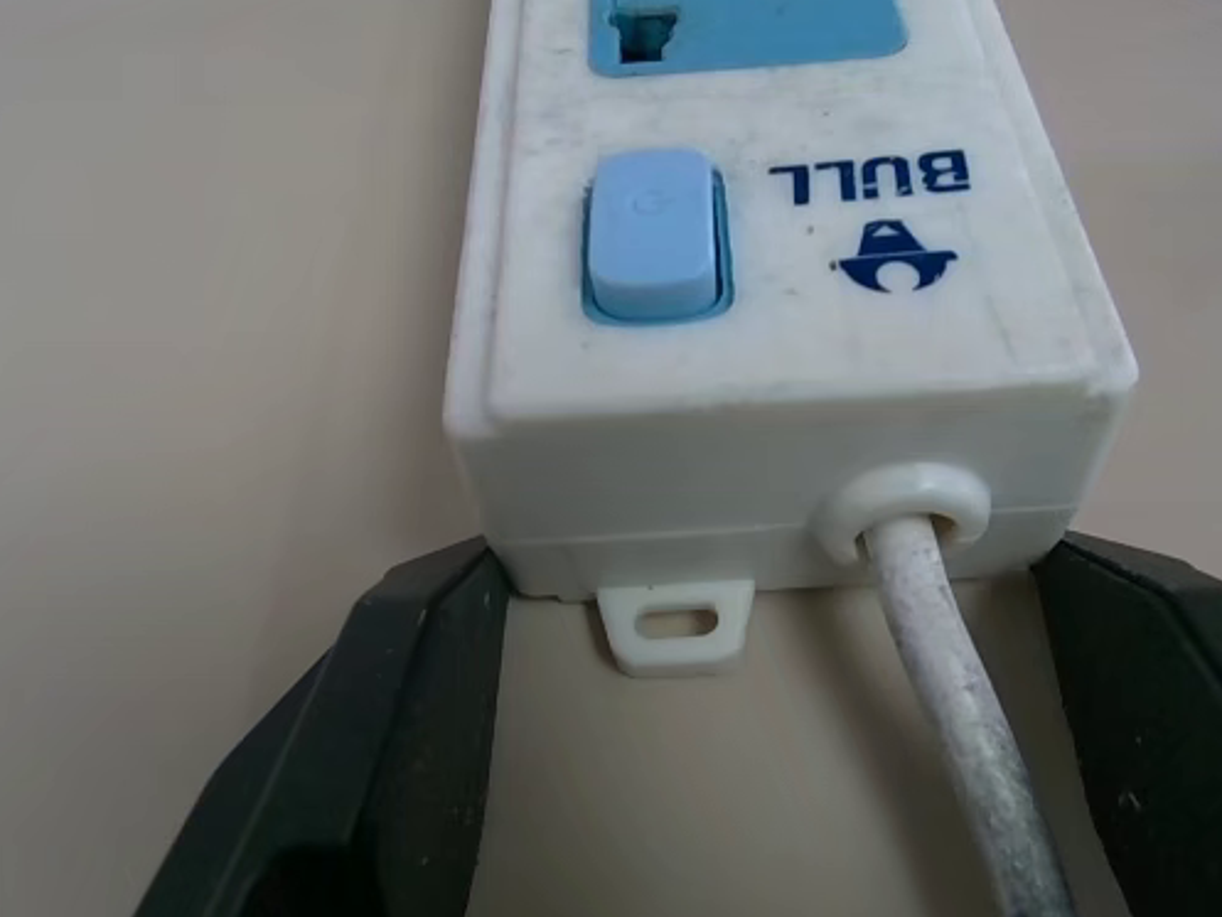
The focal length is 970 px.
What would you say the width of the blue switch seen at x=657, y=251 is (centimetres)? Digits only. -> 1.3
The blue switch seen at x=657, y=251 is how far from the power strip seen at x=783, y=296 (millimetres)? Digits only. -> 12
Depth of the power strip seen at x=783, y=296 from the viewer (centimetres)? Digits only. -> 8.5
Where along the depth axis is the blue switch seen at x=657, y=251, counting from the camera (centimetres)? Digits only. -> 8.4
